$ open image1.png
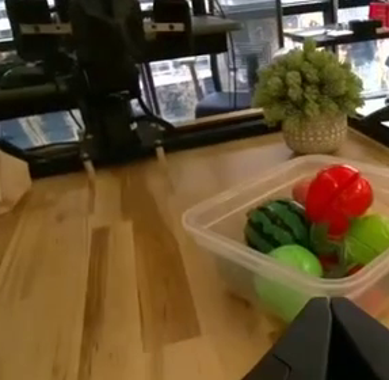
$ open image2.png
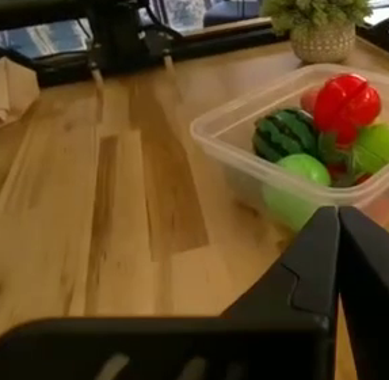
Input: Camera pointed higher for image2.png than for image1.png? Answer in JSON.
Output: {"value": "no"}
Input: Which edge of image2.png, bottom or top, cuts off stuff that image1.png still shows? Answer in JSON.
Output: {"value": "top"}
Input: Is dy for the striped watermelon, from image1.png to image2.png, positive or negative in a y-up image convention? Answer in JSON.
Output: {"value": "positive"}
